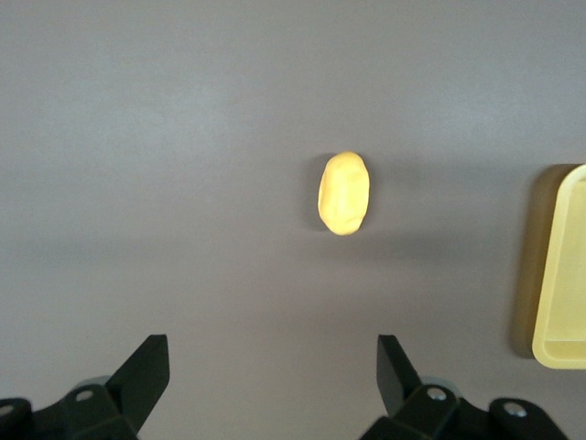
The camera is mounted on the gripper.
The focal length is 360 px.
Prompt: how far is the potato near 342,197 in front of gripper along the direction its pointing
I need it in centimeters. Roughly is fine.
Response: 22

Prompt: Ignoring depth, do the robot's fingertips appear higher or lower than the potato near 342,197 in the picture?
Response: lower

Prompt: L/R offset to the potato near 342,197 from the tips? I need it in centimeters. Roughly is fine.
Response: right 6

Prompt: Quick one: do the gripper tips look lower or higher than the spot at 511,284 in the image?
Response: lower

